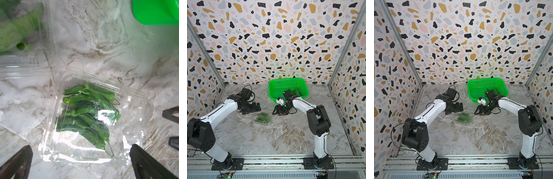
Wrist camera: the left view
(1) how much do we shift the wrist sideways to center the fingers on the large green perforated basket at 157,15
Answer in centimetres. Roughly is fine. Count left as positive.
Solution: -13
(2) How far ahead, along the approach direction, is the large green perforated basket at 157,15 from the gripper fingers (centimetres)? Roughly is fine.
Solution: 14
